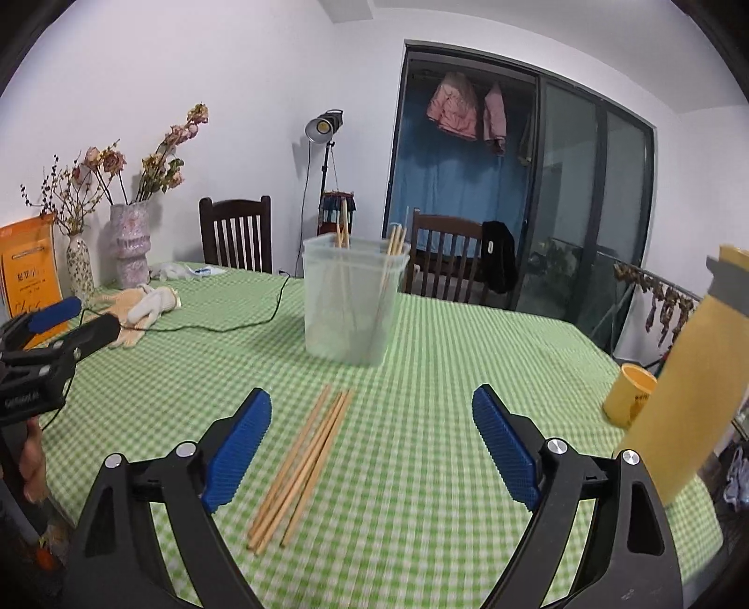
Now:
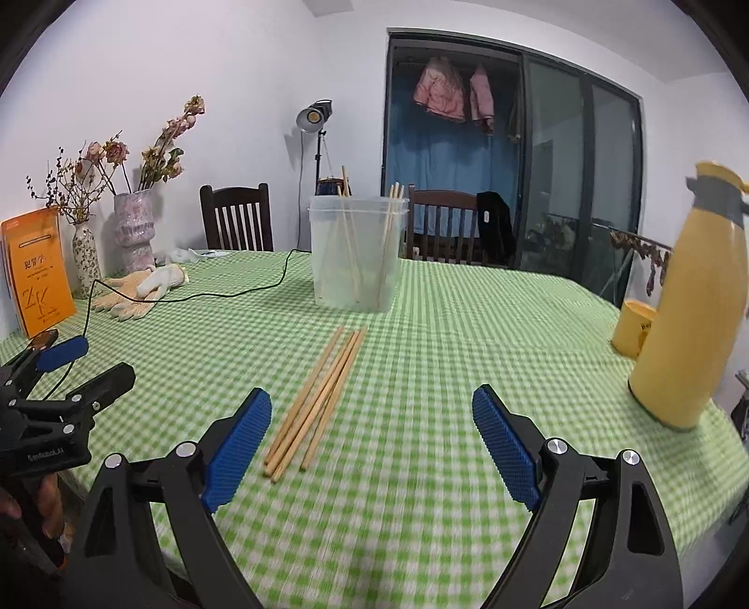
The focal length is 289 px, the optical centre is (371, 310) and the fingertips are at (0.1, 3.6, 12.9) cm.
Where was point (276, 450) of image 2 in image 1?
[260, 524]
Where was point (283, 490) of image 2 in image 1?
[265, 562]
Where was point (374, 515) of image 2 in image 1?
[344, 592]
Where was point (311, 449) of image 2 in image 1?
[292, 526]
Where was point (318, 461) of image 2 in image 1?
[297, 538]
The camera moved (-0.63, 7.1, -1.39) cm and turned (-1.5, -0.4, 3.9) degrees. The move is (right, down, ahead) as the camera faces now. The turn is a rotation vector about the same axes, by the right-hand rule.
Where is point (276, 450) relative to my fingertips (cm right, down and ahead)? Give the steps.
Same point in image 1: (260, 524)
Lens distortion: too large to triangulate
Depth by eye ≈ 19.6 cm
Right of the camera ≈ -7.3 cm
Down from the camera ≈ 10.9 cm
From the fingertips = (right, down, depth) - fingertips = (-7.3, 10.9, 19.6) - (0.1, 3.6, 12.9) = (-7.4, 7.3, 6.7) cm
Would closing now pinch that exact spot? no
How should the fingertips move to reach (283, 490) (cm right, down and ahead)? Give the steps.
Same point in image 1: (265, 562)
Lens distortion: too large to triangulate
Depth by eye ≈ 16.6 cm
Right of the camera ≈ -6.1 cm
Down from the camera ≈ 12.5 cm
From the fingertips = (right, down, depth) - fingertips = (-6.1, 12.5, 16.6) - (0.1, 3.6, 12.9) = (-6.2, 8.9, 3.7) cm
Would closing now pinch that exact spot? no
